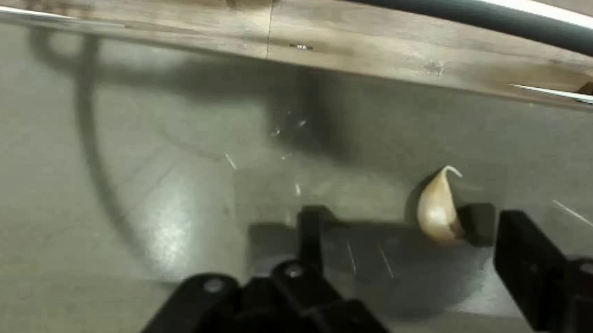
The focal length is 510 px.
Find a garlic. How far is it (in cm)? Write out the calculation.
Location: (437, 213)
Endpoints: (439, 171), (441, 243)
Span in pixels = sqrt((441 - 439)^2 + (243 - 171)^2) = 72 px
Actual span: about 2.5 cm
Distance = focal length * actual span / span in pixels = 510 * 2.5 / 72 = 17.7 cm
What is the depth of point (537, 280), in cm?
13.6
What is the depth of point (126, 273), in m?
0.17
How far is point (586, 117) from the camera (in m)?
0.17
